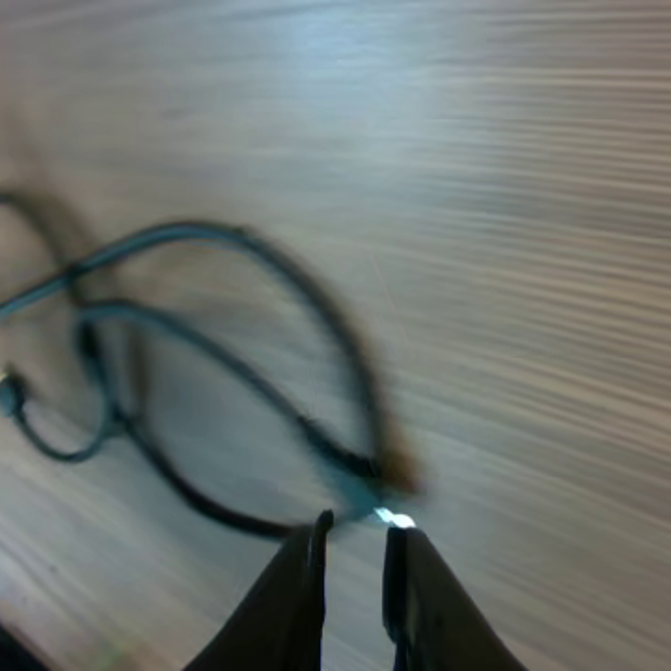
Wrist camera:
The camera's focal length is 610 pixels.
I need to center on the small plug at (8, 394). Shift left or right? Return JSON. -> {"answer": "left"}
What's the forward offset of the small plug at (8, 394) from the fingertips along the tool axis? Answer in inches. Round it. Return JSON. -> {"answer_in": 9}
